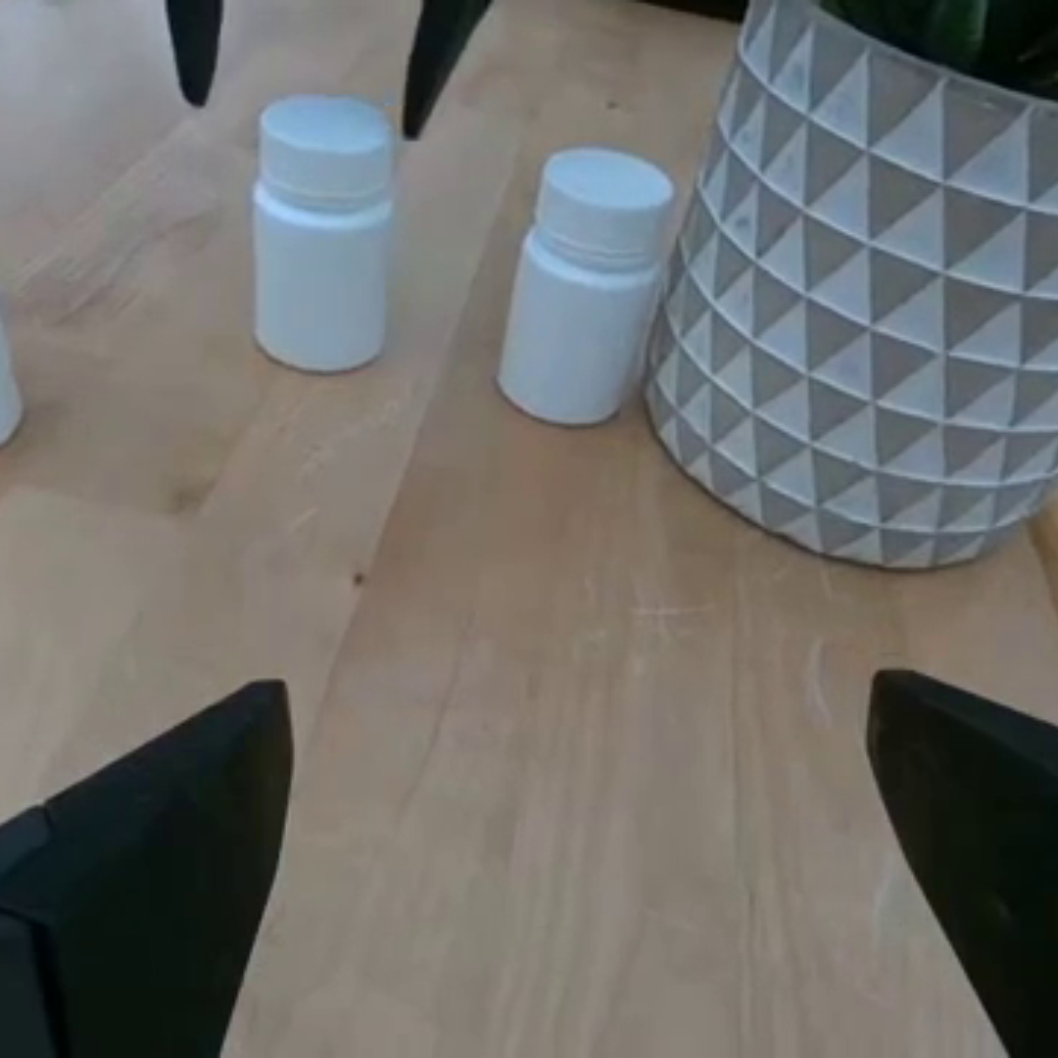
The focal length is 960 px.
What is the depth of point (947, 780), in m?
0.090
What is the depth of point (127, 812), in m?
0.073
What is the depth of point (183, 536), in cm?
23.7
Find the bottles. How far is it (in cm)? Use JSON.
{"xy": [324, 227], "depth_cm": 25.3}
